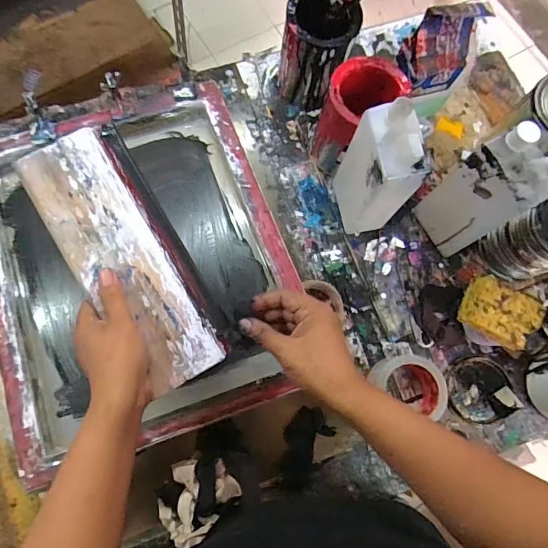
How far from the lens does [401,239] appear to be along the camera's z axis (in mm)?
671

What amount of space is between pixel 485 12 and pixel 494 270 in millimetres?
357

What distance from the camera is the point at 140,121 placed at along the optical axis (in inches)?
26.99

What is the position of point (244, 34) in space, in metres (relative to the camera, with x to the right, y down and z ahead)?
(-0.144, -1.141, 2.003)

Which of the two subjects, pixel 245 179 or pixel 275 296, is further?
pixel 245 179

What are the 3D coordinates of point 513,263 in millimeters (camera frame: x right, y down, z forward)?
(350, -15, 625)

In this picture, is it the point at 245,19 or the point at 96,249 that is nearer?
the point at 96,249

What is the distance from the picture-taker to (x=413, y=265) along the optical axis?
65.9 cm

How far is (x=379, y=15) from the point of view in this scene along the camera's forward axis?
1892 millimetres

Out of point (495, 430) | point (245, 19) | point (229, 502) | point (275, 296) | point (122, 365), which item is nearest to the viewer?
point (122, 365)

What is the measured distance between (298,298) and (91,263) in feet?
0.73

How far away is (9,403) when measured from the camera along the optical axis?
1.656ft

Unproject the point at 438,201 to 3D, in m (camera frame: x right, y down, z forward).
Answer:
(0.239, -0.104, 0.617)

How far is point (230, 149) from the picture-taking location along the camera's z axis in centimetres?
64.9

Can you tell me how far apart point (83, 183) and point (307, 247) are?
1.147 ft

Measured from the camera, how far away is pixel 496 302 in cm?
57.3

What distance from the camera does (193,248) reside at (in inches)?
24.19

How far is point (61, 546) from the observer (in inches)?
11.38

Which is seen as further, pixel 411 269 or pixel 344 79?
pixel 411 269

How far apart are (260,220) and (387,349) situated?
10.91 inches

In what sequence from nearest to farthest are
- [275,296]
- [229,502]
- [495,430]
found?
[275,296] < [229,502] < [495,430]

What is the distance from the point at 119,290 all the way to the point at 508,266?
55.6 cm

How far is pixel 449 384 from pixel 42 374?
58.4cm
